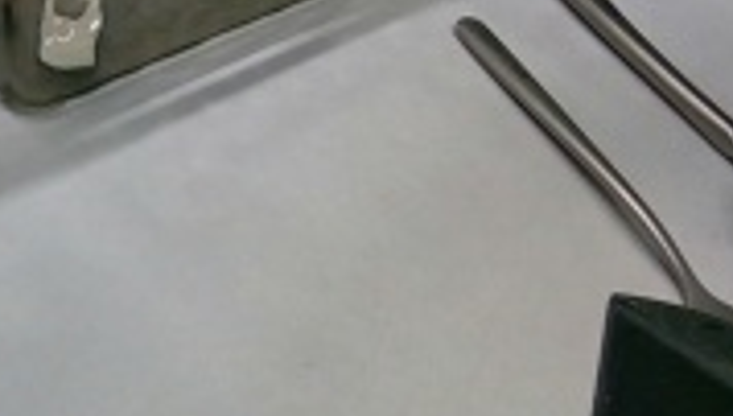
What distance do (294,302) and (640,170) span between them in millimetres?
140

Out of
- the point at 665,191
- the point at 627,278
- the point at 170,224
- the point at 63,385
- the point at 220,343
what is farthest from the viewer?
the point at 665,191

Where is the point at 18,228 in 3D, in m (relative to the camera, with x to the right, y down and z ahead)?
(-0.088, 0.005, 0.217)

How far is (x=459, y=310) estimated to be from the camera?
0.24 m

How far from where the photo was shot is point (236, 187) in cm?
25.1

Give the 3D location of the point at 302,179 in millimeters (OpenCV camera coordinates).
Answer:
(-19, -8, 261)

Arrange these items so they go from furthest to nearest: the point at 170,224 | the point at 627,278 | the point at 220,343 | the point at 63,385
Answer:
the point at 627,278 > the point at 170,224 > the point at 220,343 > the point at 63,385

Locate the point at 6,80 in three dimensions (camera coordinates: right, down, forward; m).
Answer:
(-0.101, -0.036, 0.242)

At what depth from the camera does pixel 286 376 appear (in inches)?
8.31

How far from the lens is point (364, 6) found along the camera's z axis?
13.18 inches

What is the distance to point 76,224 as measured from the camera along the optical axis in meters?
0.22

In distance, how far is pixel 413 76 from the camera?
1.028 feet

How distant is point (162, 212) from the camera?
0.24 meters

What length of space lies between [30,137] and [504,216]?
13.9 cm

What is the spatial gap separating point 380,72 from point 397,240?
0.08m

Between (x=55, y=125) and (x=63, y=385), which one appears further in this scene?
(x=55, y=125)

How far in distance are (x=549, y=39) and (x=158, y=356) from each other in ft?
0.70

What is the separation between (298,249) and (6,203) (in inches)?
3.07

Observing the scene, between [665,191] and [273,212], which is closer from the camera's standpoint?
[273,212]

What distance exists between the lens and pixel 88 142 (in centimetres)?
24.5

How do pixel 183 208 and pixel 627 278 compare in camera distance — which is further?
pixel 627 278

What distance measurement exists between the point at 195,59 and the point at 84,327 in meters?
0.11

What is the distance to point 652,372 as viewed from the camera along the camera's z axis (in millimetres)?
95
